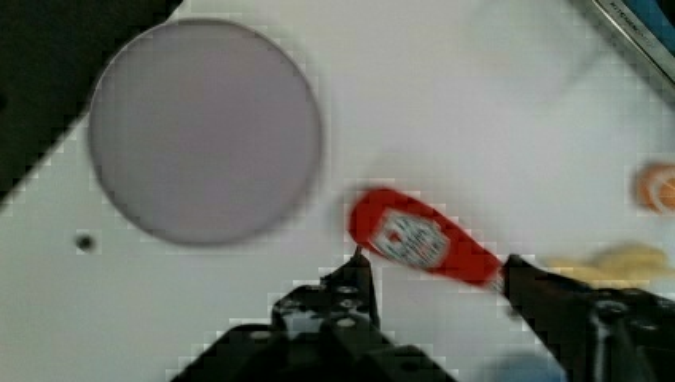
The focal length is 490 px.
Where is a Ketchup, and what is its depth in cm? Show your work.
Location: (422, 239)
Endpoints: (354, 205), (495, 276)
Apparent size = √((495 - 354)² + (276 - 205)²) = 158 px
Actual size ≈ 16.4 cm
Distance = focal length · actual size / apparent size = 490 · 16.4 / 158 = 50.9 cm
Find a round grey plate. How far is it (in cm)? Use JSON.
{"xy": [206, 132], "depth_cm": 50.1}
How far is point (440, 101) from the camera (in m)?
0.54
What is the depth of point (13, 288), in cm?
51.8
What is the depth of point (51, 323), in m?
0.52
